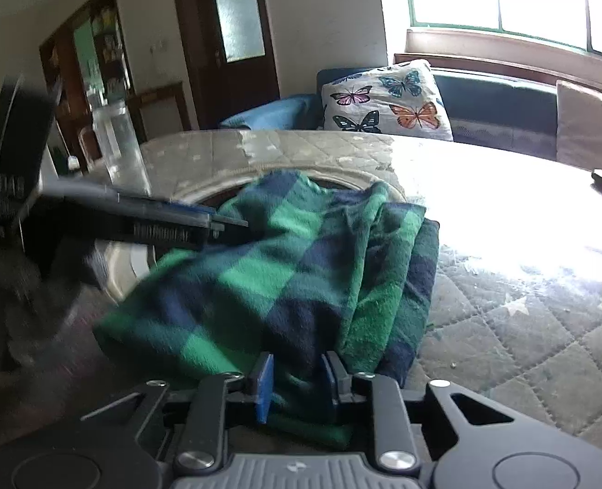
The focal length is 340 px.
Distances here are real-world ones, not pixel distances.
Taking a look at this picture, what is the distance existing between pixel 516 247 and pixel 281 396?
0.239 metres

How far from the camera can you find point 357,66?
191.2cm

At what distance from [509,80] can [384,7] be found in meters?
0.830

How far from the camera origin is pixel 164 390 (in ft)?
0.266

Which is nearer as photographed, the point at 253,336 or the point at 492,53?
the point at 253,336

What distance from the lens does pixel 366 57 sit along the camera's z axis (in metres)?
1.856

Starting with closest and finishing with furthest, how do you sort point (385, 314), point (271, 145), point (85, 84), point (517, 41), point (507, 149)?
point (385, 314) < point (271, 145) < point (507, 149) < point (517, 41) < point (85, 84)

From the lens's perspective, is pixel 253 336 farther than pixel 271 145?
No

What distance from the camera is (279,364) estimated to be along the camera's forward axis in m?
0.165

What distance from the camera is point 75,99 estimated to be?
12.415ft

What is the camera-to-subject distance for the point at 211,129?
2.829 metres

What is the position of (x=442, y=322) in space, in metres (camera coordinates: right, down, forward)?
(0.091, 0.048, 0.203)

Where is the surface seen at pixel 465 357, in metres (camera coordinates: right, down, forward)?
(0.097, 0.064, 0.176)

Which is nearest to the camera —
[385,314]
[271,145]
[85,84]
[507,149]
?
[385,314]

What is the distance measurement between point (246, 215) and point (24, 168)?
179mm

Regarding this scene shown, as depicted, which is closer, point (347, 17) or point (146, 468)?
point (146, 468)

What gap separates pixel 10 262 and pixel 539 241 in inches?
15.97

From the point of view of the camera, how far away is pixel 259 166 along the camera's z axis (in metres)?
0.498

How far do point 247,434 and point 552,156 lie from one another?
6.249 ft

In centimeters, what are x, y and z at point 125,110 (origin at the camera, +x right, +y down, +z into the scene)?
(-34.4, -27.5, 58.4)

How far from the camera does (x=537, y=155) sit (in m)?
1.442

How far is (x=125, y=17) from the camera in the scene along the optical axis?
2480 mm

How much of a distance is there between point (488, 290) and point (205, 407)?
217 millimetres
